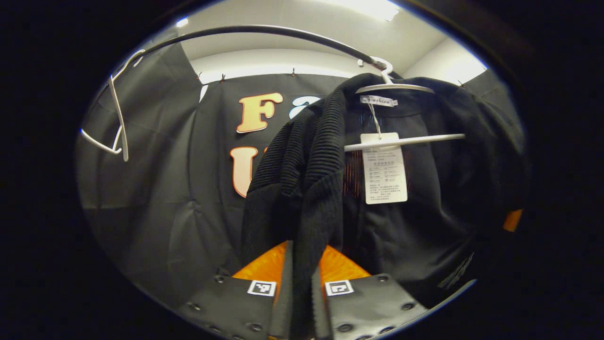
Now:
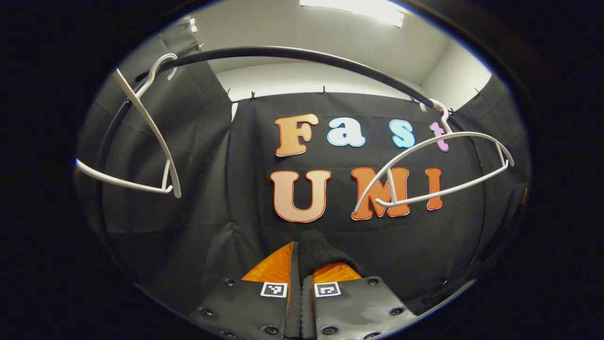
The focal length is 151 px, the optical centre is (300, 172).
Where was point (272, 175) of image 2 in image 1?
[232, 152]
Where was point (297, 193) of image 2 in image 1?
[256, 170]
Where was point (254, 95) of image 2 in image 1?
[224, 77]
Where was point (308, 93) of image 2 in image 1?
[277, 74]
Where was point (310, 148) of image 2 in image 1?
[271, 124]
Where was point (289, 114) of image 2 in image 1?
[255, 94]
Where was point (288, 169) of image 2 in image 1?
[247, 145]
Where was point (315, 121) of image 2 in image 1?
[279, 99]
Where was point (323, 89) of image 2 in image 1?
[293, 71]
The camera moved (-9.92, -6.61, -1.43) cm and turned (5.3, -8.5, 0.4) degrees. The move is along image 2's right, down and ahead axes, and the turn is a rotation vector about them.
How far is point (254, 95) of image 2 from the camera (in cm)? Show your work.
Same point in image 1: (224, 77)
Lens distortion: too large to triangulate
Depth by eye ≈ 95.3 cm
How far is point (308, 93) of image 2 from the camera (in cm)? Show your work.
Same point in image 1: (277, 74)
Lens distortion: too large to triangulate
Depth by eye ≈ 91.6 cm
